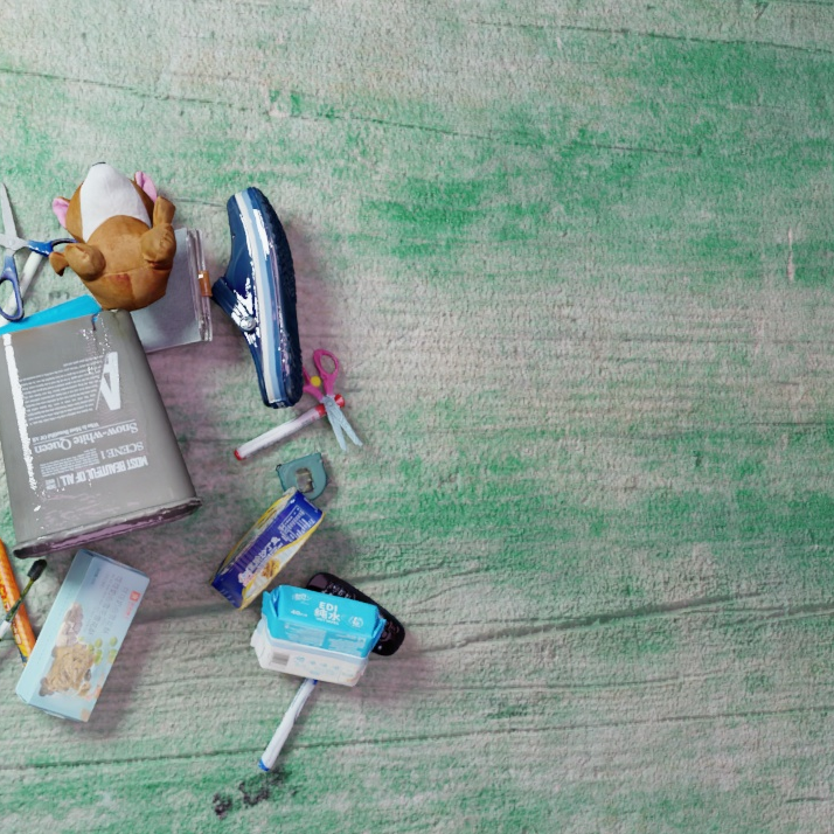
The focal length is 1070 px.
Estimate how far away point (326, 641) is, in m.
1.174
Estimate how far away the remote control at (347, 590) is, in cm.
125.8
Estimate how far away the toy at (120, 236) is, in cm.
114.6
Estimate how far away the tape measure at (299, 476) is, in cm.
125.6
